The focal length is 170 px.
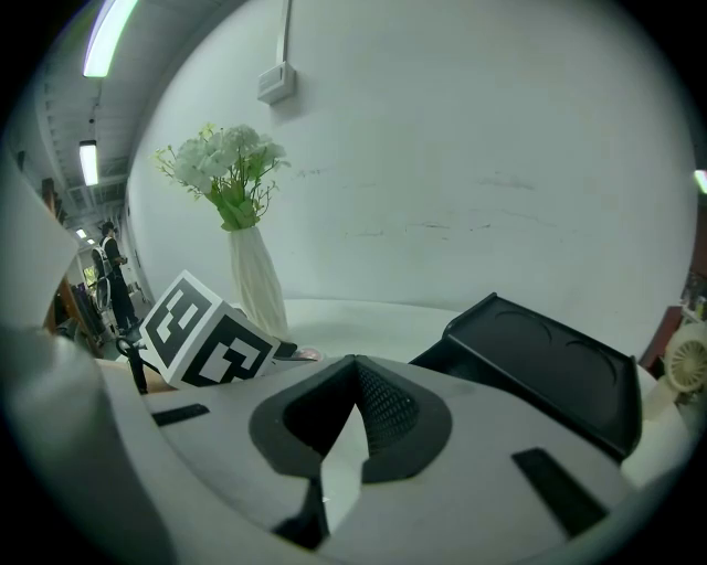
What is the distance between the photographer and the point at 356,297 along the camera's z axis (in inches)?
16.57

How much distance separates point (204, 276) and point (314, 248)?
0.614 metres

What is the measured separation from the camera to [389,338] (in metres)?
0.298

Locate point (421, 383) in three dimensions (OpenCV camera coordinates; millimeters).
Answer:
(32, 52, 71)

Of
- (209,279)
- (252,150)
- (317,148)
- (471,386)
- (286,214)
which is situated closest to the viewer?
(471,386)

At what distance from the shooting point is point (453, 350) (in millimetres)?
176

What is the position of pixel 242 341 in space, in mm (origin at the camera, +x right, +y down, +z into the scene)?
(-84, 47, 105)

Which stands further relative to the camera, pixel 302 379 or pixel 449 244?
pixel 449 244

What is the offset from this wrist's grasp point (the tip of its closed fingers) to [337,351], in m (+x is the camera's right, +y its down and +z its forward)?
(-0.026, 0.076, 0.171)

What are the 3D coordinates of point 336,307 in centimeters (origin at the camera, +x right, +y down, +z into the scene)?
(-5.0, 7.4, 40.8)

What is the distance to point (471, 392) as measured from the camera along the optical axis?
0.191 ft

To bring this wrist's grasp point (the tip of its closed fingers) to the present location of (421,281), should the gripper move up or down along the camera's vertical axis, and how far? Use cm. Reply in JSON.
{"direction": "up", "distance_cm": 4.3}

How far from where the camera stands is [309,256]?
421 millimetres

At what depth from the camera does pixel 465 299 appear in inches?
13.27

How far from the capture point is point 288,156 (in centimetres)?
34.1

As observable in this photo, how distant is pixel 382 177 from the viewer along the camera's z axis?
1.001ft

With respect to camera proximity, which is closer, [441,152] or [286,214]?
[441,152]

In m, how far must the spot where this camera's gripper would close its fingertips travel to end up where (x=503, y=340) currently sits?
0.191

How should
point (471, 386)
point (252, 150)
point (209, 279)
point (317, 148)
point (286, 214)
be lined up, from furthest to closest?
1. point (209, 279)
2. point (286, 214)
3. point (317, 148)
4. point (252, 150)
5. point (471, 386)

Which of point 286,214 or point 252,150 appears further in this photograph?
point 286,214

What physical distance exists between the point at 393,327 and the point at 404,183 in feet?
0.939

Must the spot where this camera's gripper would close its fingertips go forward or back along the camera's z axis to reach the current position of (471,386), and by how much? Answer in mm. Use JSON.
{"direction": "back", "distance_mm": 44}

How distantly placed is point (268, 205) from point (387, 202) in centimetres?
31.4

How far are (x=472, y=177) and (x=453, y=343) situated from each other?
30.0 centimetres

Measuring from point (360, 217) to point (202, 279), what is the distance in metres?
0.789

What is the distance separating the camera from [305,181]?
0.354m

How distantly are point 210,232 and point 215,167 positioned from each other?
1.738ft
